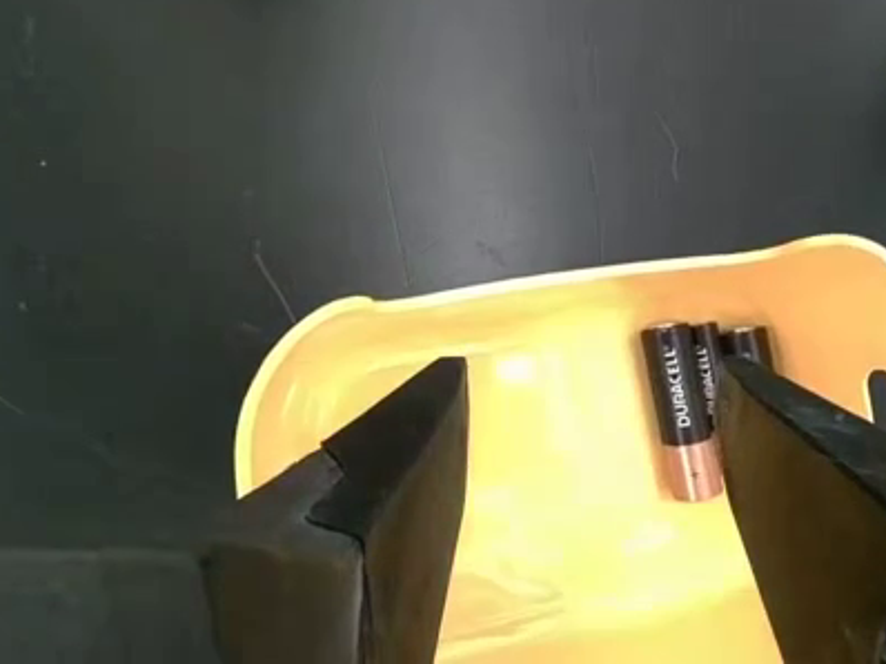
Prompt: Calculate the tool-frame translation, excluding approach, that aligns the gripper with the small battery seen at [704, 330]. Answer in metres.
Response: right 0.043 m, then down 0.032 m

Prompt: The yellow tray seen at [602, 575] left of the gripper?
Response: no

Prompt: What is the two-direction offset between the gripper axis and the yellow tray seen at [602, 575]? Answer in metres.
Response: right 0.014 m, then down 0.095 m

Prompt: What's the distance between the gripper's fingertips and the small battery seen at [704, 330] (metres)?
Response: approximately 0.102 m

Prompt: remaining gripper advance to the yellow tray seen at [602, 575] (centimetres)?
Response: approximately 6.2 cm

